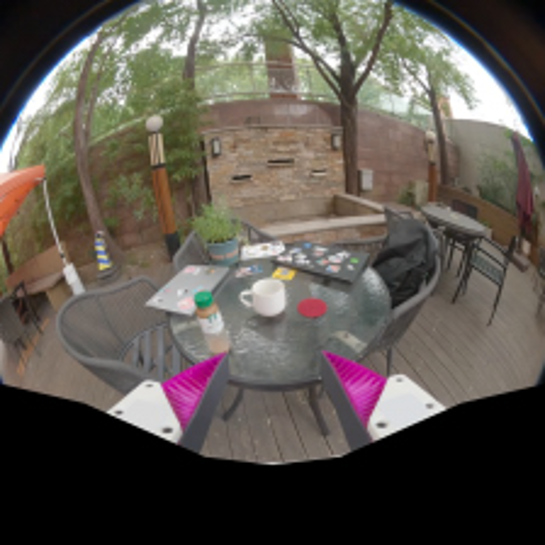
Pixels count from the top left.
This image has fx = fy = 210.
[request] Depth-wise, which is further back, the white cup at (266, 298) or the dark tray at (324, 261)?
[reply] The dark tray sits farther back.
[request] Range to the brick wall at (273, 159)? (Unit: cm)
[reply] Around 339.0 centimeters.
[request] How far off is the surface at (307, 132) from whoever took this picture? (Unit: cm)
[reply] Roughly 326.2 centimeters from the viewpoint.
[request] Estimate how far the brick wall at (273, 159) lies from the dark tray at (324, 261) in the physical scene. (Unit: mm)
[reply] Close to 3183 millimeters.
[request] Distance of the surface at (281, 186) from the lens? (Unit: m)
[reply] The depth is 3.635 meters.
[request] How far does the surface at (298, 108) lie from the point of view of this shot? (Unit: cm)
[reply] Somewhere near 307.1 centimeters.
